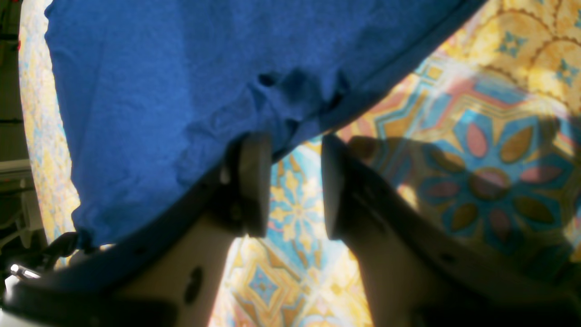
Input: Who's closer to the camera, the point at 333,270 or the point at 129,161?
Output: the point at 333,270
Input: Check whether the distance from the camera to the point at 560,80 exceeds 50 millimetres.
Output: yep
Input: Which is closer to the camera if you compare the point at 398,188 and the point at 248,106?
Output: the point at 398,188
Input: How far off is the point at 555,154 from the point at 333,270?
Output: 145 millimetres
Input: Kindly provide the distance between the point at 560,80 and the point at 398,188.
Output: 88 millimetres
